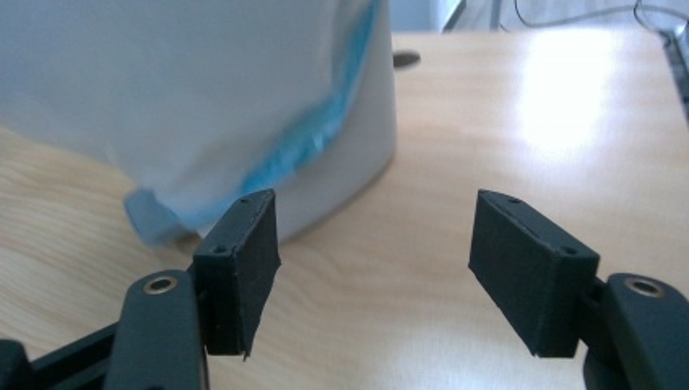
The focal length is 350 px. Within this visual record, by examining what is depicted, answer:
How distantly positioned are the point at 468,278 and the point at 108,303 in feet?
0.760

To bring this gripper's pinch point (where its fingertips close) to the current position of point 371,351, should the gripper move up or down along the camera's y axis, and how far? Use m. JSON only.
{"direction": "down", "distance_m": 0.073}

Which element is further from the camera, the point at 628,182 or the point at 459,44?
the point at 459,44

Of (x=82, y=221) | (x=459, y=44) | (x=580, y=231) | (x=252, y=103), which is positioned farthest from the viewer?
(x=459, y=44)

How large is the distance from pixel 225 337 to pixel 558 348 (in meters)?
0.067

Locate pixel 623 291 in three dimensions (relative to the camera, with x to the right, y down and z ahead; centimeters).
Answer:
(4.8, 1.7, 6.0)

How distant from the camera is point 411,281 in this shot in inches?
7.99

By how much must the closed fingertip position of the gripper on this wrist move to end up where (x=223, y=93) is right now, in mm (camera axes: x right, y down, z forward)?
(-61, -50, 40)

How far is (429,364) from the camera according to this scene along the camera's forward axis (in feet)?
0.553

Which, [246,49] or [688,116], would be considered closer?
[246,49]

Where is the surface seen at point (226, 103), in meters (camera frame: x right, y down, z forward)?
(-0.052, -0.040, 0.155)

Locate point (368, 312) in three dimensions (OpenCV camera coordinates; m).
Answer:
(0.013, 0.065, 0.194)

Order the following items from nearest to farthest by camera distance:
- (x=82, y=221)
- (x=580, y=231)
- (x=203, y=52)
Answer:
1. (x=203, y=52)
2. (x=580, y=231)
3. (x=82, y=221)

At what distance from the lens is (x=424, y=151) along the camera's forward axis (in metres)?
0.284

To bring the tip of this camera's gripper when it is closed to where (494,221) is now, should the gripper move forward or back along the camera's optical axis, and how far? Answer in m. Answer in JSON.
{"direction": "back", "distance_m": 0.027}

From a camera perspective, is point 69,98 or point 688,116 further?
point 688,116

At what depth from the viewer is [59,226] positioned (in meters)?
0.307

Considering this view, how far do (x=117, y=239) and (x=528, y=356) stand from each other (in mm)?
293

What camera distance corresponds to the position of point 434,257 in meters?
0.211

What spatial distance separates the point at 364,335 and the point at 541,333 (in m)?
0.127

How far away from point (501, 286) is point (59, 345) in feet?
0.858

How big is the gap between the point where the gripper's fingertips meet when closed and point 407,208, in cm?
13.6

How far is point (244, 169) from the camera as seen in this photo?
186mm

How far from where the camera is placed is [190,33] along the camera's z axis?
13.1 centimetres

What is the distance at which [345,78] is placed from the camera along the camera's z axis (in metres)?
0.185

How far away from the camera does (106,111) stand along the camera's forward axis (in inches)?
5.71

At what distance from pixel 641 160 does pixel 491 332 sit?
0.544 ft
